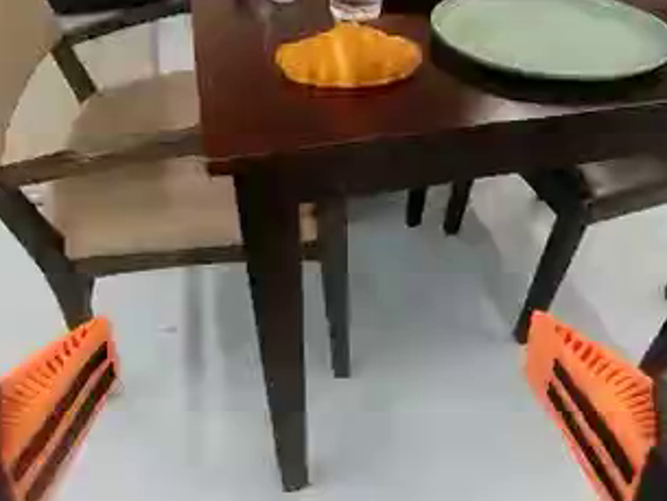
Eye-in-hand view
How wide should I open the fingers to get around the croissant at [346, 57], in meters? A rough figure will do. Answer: 0.06 meters, roughly.
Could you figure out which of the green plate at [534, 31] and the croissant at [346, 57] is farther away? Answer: The green plate is further away.
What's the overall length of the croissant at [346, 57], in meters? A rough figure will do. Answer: Best guess, 0.14 meters.
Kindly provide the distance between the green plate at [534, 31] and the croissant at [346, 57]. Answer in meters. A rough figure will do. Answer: Estimated: 0.25 meters.
